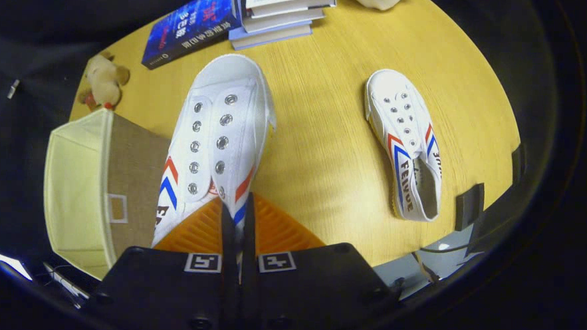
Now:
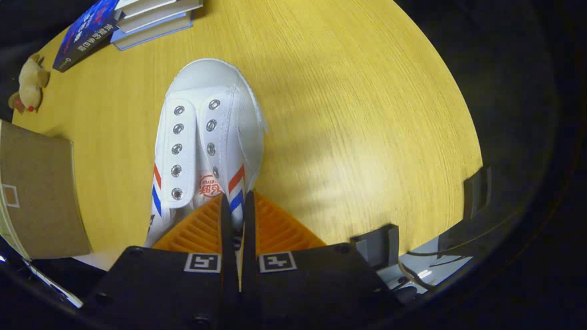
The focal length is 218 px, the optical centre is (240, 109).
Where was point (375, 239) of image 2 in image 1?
[469, 193]
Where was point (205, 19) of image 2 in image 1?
[322, 28]
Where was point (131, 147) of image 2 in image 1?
[272, 139]
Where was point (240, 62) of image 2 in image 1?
[368, 66]
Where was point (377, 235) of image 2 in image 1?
[470, 190]
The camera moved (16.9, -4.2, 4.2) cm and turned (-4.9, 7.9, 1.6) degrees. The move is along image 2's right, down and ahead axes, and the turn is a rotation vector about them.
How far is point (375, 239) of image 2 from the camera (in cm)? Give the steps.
In image 1: (469, 193)
Lens distortion: too large to triangulate
Estimated depth ≈ 15.8 cm
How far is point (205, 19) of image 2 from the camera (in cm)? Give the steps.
In image 1: (322, 28)
Lens distortion: too large to triangulate
Estimated depth ≈ 35.4 cm
